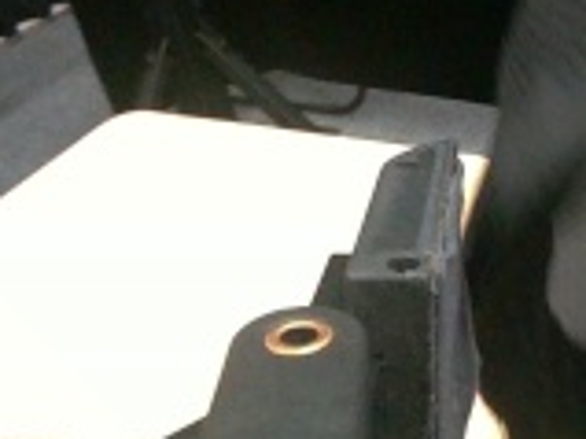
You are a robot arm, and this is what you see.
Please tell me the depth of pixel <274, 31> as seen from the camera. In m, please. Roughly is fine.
From the lens, pixel <274, 31> is about 1.73 meters away.
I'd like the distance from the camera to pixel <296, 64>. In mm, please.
Pixel <296, 64> appears at a camera distance of 1754 millimeters.
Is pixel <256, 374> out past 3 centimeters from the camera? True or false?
True
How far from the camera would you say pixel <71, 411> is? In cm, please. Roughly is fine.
The camera is separated from pixel <71, 411> by 44 centimeters.
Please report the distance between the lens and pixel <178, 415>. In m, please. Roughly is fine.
Looking through the camera, pixel <178, 415> is about 0.42 meters away.
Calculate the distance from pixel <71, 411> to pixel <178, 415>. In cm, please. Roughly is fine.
The vector from pixel <71, 411> to pixel <178, 415> has a length of 6 centimeters.
